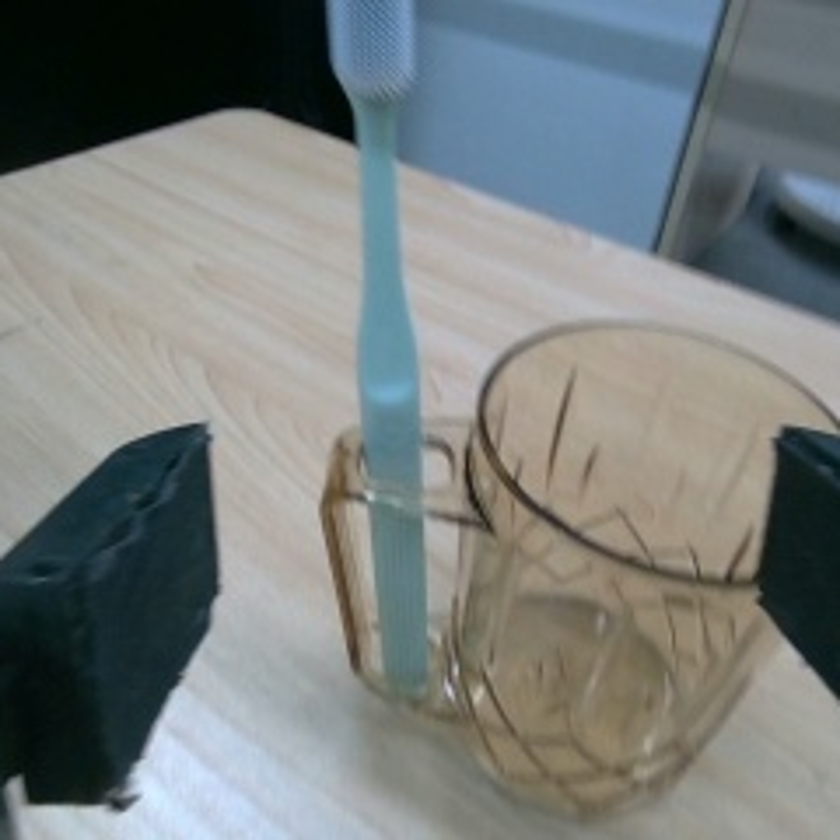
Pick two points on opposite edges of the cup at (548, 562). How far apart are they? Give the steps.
Physical span ≈ 11.6 cm
Edges: (483, 765), (626, 322)
Span in the image = √((626 − 483)² + (765 − 322)²) = 466 px
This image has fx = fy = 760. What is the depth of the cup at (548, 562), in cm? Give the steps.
Depth = focal length × physical span / span in the image = 760 × 11.6 / 466 = 18.9 cm
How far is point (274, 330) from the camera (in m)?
0.345
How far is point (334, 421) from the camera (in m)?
0.300
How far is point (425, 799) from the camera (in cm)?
19.1
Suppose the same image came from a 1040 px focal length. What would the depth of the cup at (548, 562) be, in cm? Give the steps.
Depth = focal length × physical span / span in the image = 1040 × 11.6 / 466 = 25.9 cm
